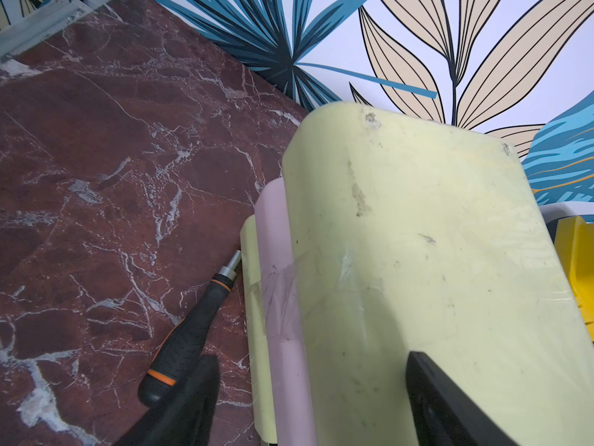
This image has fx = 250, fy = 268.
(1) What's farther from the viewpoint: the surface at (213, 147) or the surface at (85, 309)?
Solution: the surface at (213, 147)
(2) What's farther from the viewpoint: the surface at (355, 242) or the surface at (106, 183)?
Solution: the surface at (106, 183)
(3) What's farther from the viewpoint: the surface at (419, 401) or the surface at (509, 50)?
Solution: the surface at (509, 50)
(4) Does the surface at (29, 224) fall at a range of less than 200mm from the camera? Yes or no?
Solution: no
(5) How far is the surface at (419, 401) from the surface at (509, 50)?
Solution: around 399mm
